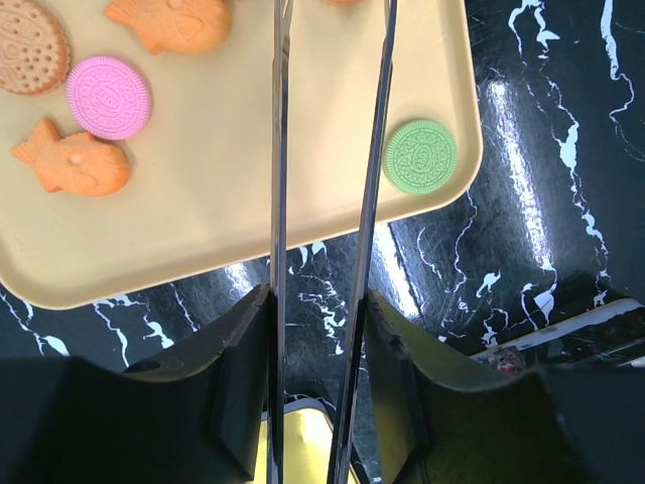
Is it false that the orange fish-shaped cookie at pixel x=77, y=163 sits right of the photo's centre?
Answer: yes
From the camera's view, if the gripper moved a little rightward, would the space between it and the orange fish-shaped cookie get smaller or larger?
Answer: larger
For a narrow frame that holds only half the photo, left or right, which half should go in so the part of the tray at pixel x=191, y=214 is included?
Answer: left
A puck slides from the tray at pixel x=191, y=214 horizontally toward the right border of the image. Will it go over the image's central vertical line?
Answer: yes
